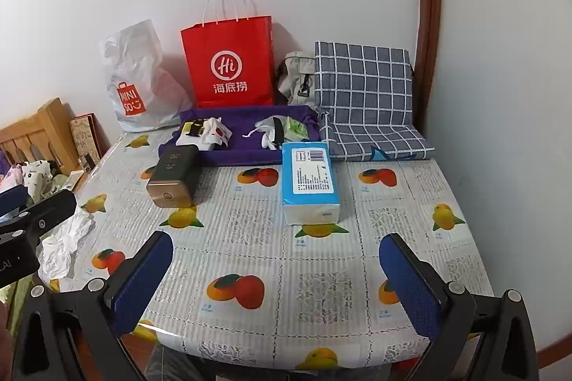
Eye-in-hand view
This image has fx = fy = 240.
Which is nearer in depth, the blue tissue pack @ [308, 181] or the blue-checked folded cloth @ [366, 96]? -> I'd say the blue tissue pack.
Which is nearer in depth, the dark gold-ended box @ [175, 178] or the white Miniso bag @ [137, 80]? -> I'd say the dark gold-ended box.
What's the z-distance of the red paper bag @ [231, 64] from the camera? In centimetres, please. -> Close to 60.3 cm.
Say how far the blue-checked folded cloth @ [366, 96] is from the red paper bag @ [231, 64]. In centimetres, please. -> It's about 36.1 cm.
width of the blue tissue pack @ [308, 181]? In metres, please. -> Around 0.091 m, I'd say.
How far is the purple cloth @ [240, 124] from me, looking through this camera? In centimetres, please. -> Looks like 64.9 cm.
